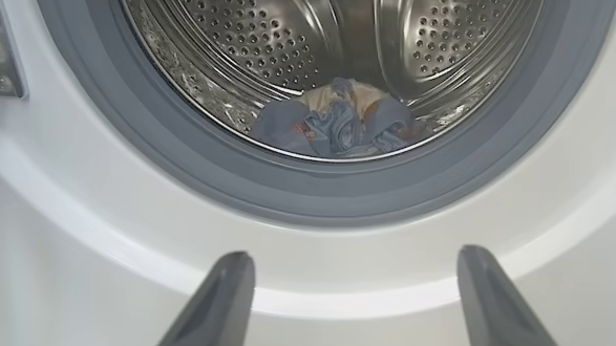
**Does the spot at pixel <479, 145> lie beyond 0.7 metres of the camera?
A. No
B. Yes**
A.

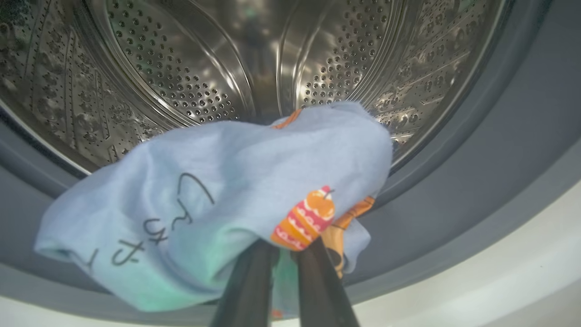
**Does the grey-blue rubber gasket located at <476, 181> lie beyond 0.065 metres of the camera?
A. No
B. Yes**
B.

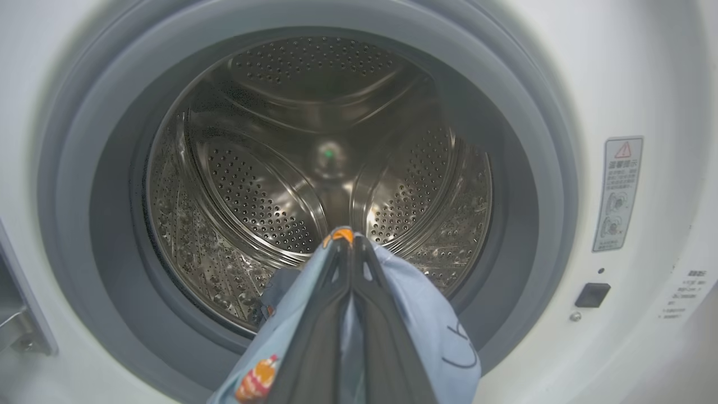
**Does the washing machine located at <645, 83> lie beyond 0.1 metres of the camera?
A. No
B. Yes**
B.

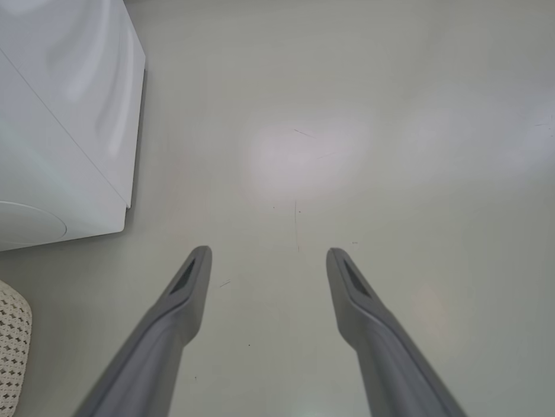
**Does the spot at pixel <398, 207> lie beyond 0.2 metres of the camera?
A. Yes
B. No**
A.

